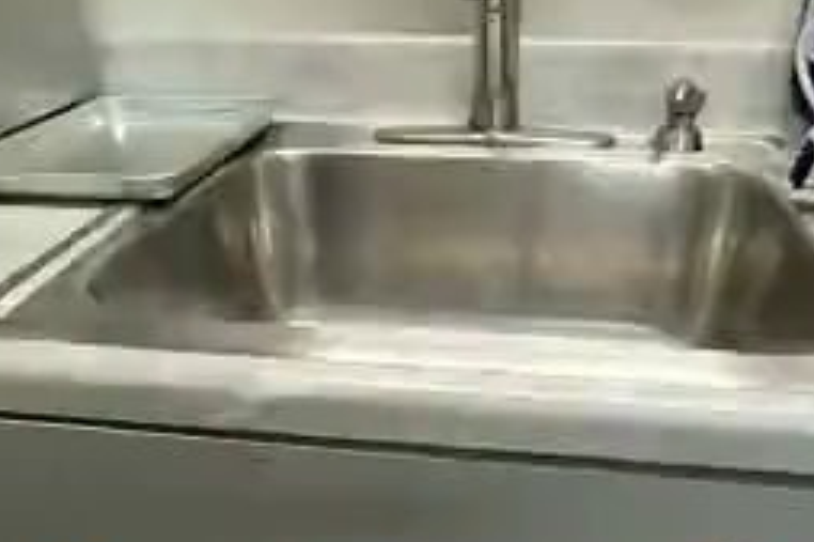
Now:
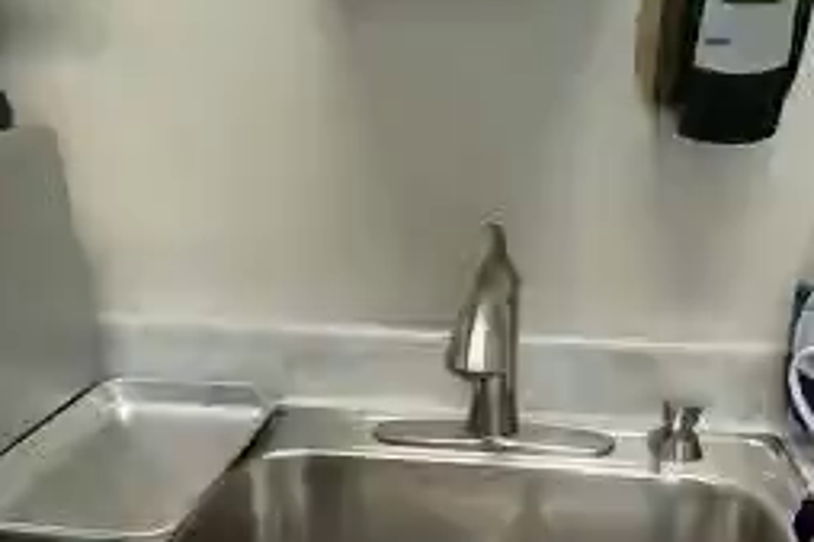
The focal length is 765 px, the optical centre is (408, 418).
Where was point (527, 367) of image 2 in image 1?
[528, 72]
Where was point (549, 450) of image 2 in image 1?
[550, 143]
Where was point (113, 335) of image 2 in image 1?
[105, 52]
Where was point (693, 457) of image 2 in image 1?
[694, 148]
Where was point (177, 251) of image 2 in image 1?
out of view
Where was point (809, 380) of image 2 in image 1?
out of view
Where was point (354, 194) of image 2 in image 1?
out of view
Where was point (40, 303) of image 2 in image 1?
out of view
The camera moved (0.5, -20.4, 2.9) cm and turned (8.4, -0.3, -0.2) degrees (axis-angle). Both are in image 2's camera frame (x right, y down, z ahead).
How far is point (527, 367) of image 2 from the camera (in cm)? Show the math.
Match in image 1: (528, 72)
Lens distortion: small
Corrected for the turn = (528, 72) rotated by (-8.4, 0.3, 0.2) degrees = (527, 200)
Parallax in y = 200 − 367 = -167 px
Pixels from centre = 200 − 418 = -218 px
Depth = (focal length × move down − pixels from centre × move ahead) / parallax = (765 × (-20.4) − (-218) × 2.9) / (-167) = (-15606 − (-632.2)) / (-167) = -14973.8 / (-167) = 89.7 cm
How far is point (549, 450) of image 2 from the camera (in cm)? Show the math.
Match in image 1: (550, 143)
Lens distortion: small
Corrected for the turn = (550, 143) rotated by (-8.4, 0.3, 0.2) degrees = (549, 264)
Parallax in y = 264 − 450 = -186 px
Pixels from centre = 264 − 418 = -154 px
Depth = (focal length × move down − pixels from centre × move ahead) / parallax = (765 × (-20.4) − (-154) × 2.9) / (-186) = (-15606 − (-446.6)) / (-186) = -15159.4 / (-186) = 81.5 cm
